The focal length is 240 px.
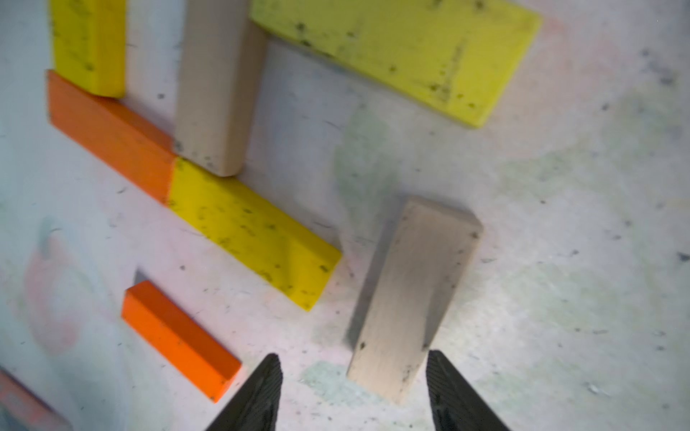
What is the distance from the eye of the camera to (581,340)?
97 mm

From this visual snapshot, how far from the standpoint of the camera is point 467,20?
71 millimetres

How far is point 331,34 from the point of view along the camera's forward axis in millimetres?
84

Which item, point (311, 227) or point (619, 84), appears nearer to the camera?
point (619, 84)

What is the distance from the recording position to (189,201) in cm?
12.2

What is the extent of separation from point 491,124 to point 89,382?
0.429m

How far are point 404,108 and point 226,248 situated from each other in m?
0.103

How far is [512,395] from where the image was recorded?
0.113 meters

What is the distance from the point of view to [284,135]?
4.32 inches

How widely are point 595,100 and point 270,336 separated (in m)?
0.180

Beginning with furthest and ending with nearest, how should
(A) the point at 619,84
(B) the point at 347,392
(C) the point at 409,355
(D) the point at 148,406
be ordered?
1. (D) the point at 148,406
2. (B) the point at 347,392
3. (C) the point at 409,355
4. (A) the point at 619,84

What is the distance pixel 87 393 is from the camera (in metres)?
0.278

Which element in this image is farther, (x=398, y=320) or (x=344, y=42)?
(x=398, y=320)

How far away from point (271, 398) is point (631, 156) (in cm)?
13.9

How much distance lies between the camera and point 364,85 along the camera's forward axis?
9.5cm

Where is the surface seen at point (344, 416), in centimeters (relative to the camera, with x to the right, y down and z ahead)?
(-0.2, 11.3, 15.2)

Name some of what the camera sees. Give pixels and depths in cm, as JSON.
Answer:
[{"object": "tan bar", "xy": [414, 294], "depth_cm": 9.8}]

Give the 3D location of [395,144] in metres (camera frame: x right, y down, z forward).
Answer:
(0.019, -0.029, 0.097)
